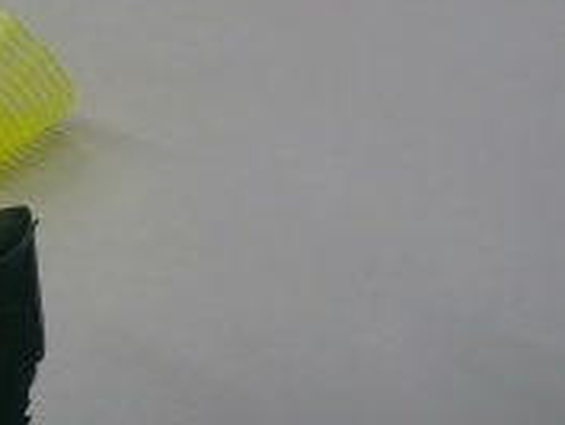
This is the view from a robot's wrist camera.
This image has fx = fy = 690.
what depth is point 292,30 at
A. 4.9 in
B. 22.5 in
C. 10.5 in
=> C. 10.5 in
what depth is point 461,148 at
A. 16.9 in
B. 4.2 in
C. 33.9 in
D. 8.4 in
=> D. 8.4 in
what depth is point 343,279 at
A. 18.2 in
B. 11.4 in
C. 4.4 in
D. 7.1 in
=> D. 7.1 in
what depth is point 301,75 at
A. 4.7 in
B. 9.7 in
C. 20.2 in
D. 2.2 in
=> B. 9.7 in
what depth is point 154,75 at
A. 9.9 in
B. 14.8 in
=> A. 9.9 in
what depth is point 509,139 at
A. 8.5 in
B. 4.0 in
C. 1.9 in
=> A. 8.5 in
